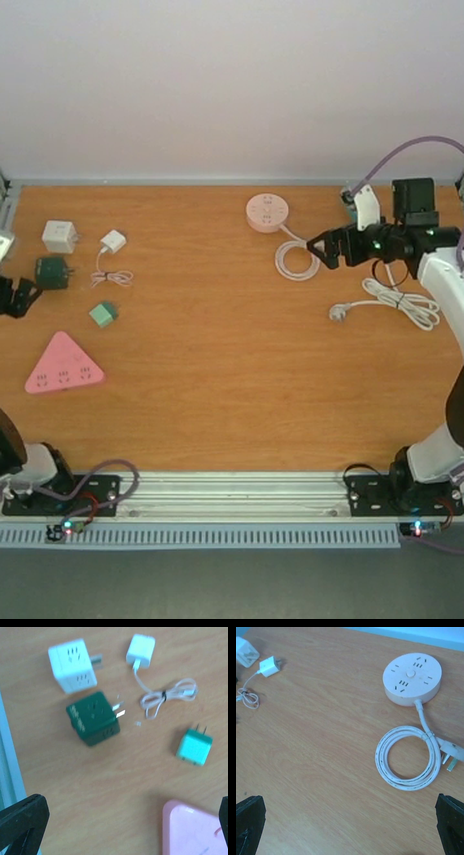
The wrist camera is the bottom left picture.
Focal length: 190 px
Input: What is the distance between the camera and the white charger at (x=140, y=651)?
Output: 31.4 centimetres
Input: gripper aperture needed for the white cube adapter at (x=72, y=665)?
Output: 5.9 centimetres
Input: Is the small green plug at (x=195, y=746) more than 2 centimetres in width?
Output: yes
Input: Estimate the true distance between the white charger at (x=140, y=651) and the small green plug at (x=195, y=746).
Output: 18.4 centimetres
